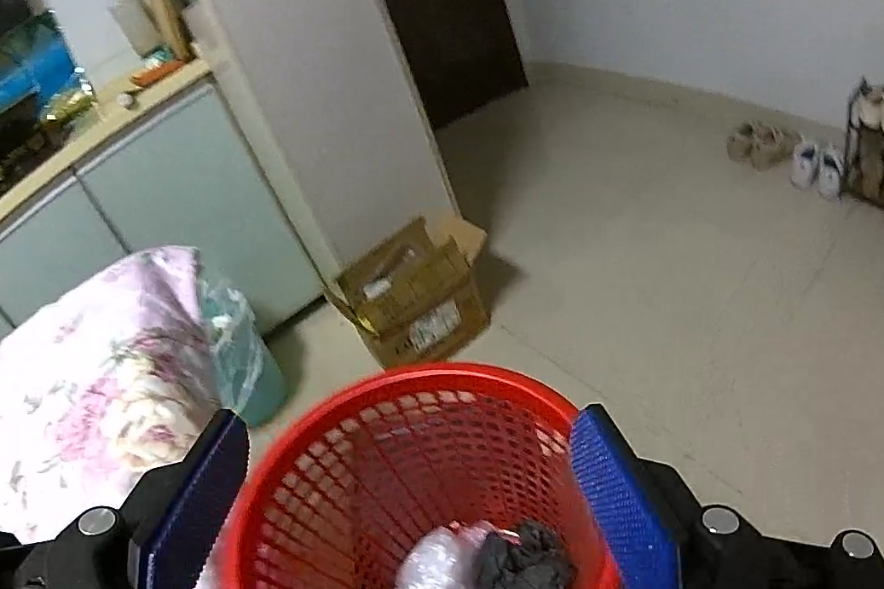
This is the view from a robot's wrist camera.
Would getting the red basket @ column 407, row 453 to the cardboard box @ column 412, row 298 involve moving it closer to the camera or farther from the camera? Return JSON. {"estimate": "farther"}
Toward the red basket @ column 407, row 453, does the cardboard box @ column 412, row 298 need to move up or down in the image? Return JSON. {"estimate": "down"}
Does the cardboard box @ column 412, row 298 measure over 18 inches across? Return JSON. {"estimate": false}
